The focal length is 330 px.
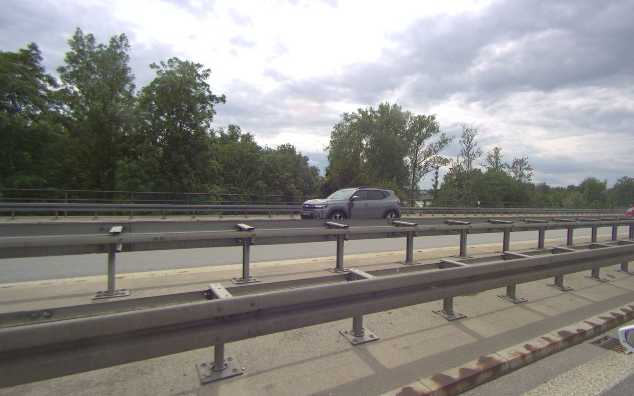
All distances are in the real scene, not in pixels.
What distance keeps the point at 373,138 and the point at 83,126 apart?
52.1 metres

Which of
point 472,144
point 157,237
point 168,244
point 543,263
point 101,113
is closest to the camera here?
point 157,237

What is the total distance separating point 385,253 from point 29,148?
26.3 meters

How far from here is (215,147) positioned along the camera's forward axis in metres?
26.7

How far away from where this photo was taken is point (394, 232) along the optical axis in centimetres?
549

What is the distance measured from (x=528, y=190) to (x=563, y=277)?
7394 centimetres

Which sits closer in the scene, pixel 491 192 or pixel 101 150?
pixel 101 150

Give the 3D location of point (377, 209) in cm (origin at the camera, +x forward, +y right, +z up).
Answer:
(1289, 230, -34)

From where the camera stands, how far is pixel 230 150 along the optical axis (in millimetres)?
36079

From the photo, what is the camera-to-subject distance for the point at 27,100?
20121 millimetres

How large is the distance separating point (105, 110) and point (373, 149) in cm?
5241

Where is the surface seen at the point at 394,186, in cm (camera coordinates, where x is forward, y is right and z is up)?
(3434, 797, 138)

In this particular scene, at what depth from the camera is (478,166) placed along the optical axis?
6938cm

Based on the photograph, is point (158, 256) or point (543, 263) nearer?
point (543, 263)

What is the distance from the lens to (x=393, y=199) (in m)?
13.4

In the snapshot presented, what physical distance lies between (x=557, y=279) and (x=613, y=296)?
0.67 m

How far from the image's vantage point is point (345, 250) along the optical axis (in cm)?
647

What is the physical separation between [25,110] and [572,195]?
96.1 m

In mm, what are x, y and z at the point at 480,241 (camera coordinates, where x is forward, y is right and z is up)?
(8239, 4085, -992)

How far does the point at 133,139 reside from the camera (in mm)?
22756

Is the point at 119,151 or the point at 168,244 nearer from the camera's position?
the point at 168,244

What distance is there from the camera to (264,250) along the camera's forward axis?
20.5ft

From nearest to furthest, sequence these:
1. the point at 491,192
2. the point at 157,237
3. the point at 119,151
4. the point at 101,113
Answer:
1. the point at 157,237
2. the point at 101,113
3. the point at 119,151
4. the point at 491,192
